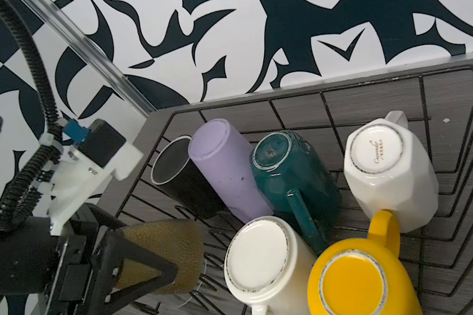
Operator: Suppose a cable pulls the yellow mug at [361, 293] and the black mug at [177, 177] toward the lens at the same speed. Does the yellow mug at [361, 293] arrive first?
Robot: Yes
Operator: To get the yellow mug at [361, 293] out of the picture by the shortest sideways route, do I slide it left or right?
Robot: Right
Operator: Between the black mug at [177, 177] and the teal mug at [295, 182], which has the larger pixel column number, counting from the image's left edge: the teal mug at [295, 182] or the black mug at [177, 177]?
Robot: The teal mug
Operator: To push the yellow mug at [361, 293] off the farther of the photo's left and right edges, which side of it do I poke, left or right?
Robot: Right
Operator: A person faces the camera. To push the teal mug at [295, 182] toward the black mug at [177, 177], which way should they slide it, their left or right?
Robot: Right
